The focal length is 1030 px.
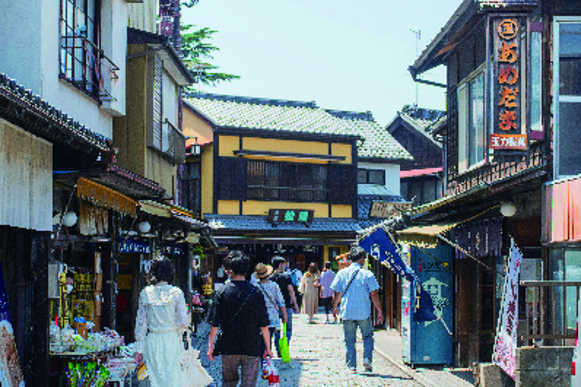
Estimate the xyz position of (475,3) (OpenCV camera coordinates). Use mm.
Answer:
(2993, -3074, 16583)

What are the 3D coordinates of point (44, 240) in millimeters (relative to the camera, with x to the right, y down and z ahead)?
(-3320, 627, 14000)

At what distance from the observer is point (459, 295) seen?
2001 cm

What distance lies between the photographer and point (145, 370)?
1109 centimetres

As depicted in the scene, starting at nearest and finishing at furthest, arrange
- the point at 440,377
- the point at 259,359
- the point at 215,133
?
the point at 259,359, the point at 440,377, the point at 215,133

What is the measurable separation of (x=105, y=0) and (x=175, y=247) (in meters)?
15.5

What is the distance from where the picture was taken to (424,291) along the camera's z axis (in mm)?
19066

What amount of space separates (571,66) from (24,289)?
8.28 meters

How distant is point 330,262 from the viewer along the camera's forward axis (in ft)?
159

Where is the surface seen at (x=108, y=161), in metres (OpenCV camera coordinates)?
(-2.40, -0.43, 13.63)

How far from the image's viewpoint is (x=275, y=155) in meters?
47.4

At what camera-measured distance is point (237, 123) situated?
4674cm

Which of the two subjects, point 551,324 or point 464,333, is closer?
point 551,324

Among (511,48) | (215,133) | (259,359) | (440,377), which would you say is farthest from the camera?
(215,133)

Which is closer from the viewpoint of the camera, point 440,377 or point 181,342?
point 181,342

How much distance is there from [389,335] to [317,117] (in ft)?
74.1

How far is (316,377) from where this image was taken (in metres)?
17.8

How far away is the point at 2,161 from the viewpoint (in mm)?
10323

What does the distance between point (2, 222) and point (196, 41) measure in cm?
3581

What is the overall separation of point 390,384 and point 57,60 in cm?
737

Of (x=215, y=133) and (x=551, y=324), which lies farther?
(x=215, y=133)

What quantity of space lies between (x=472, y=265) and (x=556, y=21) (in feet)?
20.1

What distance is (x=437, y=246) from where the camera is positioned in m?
19.2
